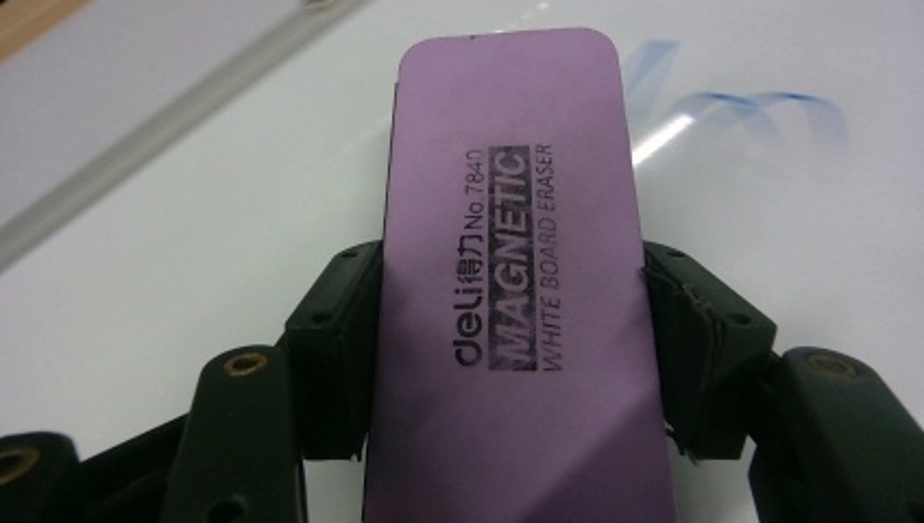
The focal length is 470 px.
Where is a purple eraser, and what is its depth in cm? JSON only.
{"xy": [517, 434], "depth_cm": 7.4}
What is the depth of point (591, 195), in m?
0.086
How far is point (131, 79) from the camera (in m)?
0.196
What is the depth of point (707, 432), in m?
0.069
